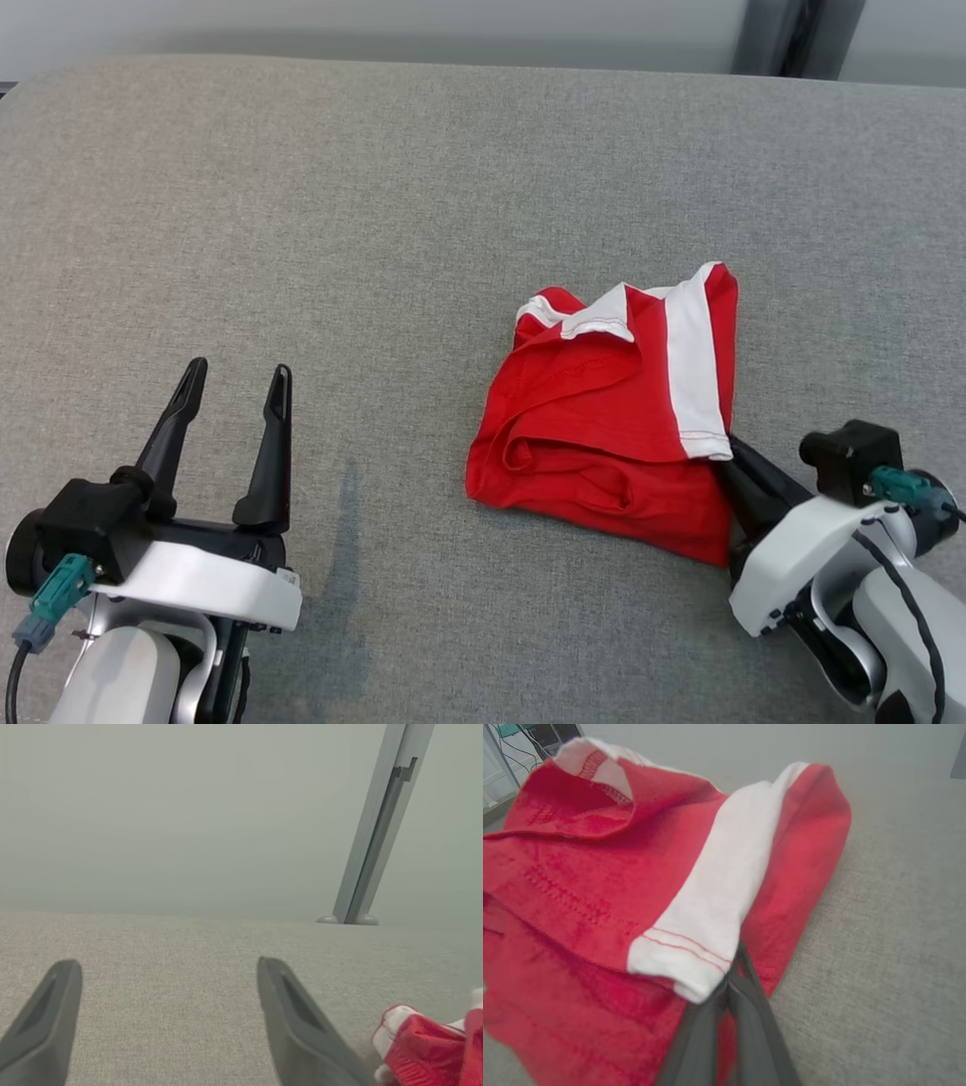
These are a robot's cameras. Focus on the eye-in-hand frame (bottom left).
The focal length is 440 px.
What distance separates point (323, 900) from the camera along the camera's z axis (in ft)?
2.609

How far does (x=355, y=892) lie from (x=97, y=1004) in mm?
613

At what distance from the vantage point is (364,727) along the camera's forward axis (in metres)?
0.680

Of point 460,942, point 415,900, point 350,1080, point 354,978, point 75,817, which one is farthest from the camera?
point 415,900

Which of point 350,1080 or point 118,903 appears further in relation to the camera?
point 118,903

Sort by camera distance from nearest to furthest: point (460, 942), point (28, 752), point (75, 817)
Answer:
point (460, 942) < point (28, 752) < point (75, 817)

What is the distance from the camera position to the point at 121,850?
67.7cm

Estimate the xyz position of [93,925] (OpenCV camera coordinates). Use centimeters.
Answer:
(-13.9, 1.8, 40.2)

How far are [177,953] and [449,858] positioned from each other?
2.005 feet

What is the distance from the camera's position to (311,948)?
1.350ft

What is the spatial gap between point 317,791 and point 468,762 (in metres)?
0.237

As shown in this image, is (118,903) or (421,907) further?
(421,907)

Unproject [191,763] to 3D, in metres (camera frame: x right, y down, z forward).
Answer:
(-0.073, -0.203, 0.646)

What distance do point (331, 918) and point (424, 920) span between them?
0.177 m

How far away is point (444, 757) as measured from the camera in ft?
2.399

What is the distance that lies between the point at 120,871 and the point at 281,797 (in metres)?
0.272

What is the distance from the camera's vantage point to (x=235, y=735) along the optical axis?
2.113 feet

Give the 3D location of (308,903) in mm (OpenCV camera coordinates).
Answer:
(112, 0, 792)

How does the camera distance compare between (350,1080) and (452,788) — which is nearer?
(350,1080)

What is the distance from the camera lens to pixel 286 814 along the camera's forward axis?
0.711 m

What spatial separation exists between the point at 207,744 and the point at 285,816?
6.40 inches

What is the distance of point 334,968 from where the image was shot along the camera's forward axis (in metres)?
0.378

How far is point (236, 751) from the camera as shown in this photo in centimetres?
65.4
